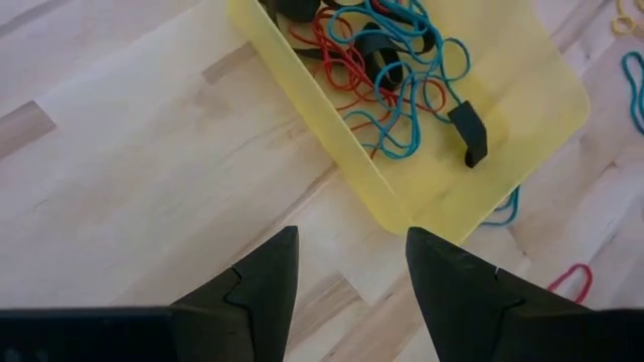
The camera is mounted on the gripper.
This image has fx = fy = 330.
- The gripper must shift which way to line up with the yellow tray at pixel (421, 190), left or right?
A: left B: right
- B
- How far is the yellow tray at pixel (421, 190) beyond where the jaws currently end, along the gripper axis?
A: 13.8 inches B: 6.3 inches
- B
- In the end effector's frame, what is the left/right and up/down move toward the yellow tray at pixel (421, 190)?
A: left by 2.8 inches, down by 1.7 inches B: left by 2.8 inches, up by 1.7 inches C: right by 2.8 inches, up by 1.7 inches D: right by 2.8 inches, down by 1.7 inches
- D
